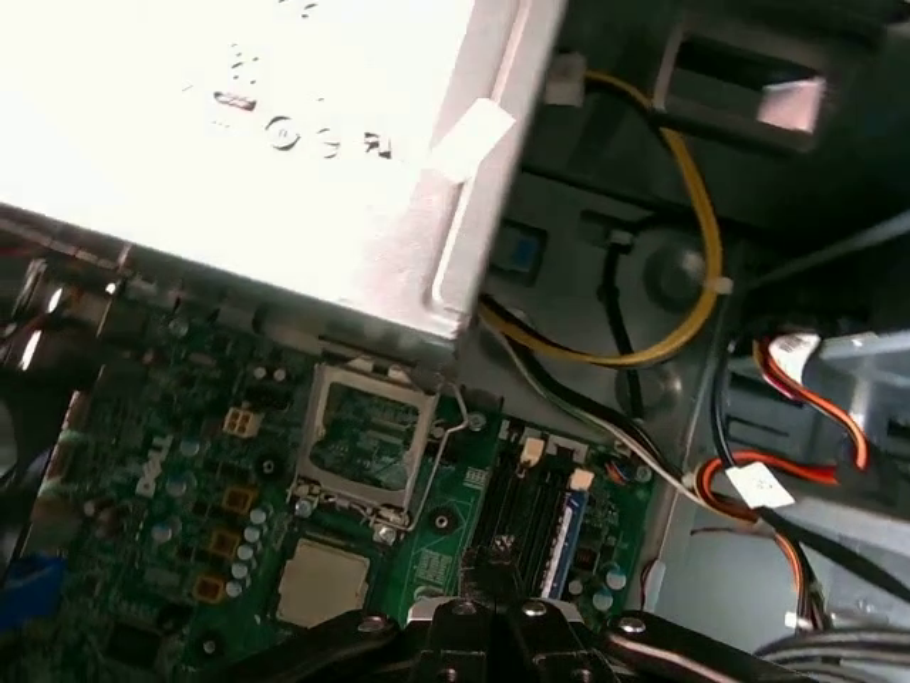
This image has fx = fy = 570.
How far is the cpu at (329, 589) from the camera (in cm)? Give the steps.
Real span ≈ 3.4 cm
Endpoints: (282, 576), (365, 599)
Span in the image = √((365 − 282)² + (599 − 576)²) = 86 px
Depth = focal length × real span ÷ span in the image = 570 × 3.4 ÷ 86 = 22.5 cm
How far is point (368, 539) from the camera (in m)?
0.229
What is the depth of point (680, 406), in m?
0.246
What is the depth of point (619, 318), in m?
0.247
